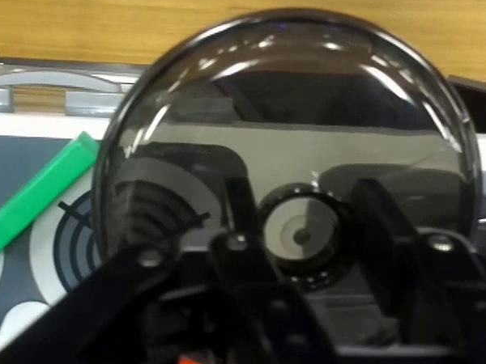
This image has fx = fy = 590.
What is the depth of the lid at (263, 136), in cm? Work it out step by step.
Physical size: about 11.2 cm
Endpoints: (110, 126), (477, 152)
Size in the image = sqrt((477 - 110)^2 + (152 - 126)^2) = 368 px
Distance from the camera = focal length * physical size / size in the image = 590 * 11.2 / 368 = 18.0 cm
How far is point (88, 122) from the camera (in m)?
0.332
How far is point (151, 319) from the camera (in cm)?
11.5
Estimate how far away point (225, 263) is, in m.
0.120
